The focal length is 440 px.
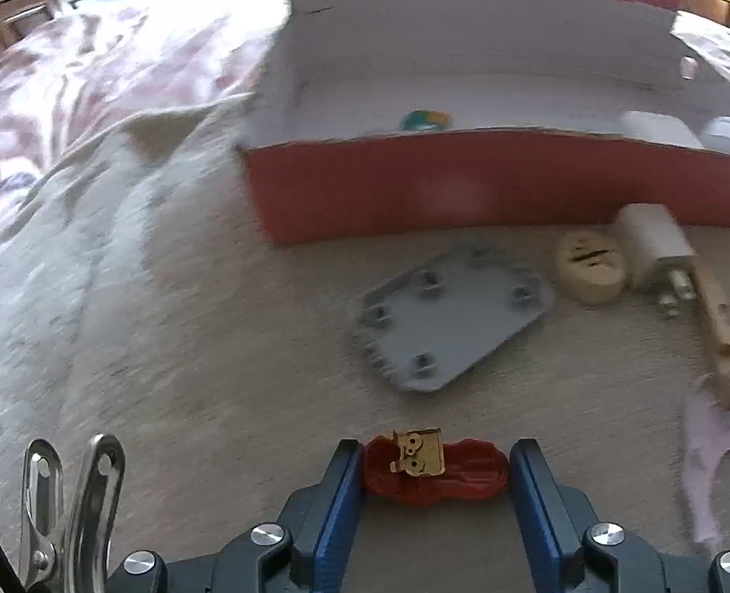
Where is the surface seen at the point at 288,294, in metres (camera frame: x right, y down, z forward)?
(-0.029, -0.001, 0.168)

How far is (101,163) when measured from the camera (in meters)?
0.246

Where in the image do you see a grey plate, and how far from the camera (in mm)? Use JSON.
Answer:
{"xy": [451, 317], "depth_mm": 148}

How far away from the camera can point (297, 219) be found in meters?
0.173

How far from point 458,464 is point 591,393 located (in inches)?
2.15

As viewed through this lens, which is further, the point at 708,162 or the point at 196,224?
the point at 196,224

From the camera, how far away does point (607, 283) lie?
14.4 centimetres

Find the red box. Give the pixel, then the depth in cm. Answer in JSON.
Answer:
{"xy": [512, 198], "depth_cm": 16.5}

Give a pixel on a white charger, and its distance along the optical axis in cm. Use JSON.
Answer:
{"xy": [655, 241], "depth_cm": 14.0}

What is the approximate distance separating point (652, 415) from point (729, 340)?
43 mm

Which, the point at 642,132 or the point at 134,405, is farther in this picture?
the point at 642,132

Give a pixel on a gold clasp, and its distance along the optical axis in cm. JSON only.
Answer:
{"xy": [436, 471], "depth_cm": 10.5}

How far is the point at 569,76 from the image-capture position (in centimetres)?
27.5

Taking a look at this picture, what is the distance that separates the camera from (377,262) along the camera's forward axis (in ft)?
0.569

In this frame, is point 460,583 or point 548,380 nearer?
point 460,583

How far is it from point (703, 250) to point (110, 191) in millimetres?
322

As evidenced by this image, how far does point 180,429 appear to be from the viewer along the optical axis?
0.447 feet

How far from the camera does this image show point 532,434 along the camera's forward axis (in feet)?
0.406

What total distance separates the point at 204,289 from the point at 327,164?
0.071m

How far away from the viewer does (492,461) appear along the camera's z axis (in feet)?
0.369

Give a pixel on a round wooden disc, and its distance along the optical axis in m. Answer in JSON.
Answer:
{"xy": [590, 267], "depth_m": 0.148}

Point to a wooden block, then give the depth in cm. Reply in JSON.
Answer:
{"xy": [723, 337], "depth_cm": 11.9}

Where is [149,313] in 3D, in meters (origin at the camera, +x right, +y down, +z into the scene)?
(-0.090, 0.005, 0.168)
